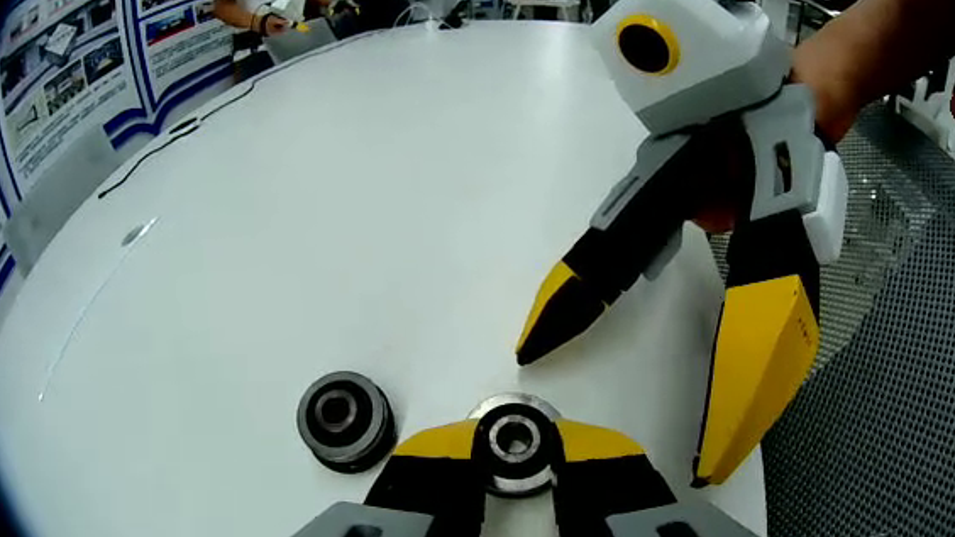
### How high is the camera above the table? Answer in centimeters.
15.2 cm

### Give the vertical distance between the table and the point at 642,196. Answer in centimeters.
6.8 cm

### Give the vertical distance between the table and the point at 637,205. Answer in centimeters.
6.5 cm

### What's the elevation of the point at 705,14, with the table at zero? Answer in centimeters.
15.2 cm

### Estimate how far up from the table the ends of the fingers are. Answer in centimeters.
3.1 cm

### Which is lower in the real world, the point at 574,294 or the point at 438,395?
the point at 438,395

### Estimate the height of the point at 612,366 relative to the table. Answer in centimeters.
0.0 cm

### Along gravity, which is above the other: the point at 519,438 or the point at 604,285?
the point at 604,285

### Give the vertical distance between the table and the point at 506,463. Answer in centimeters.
2.0 cm

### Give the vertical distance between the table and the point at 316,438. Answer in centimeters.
1.8 cm

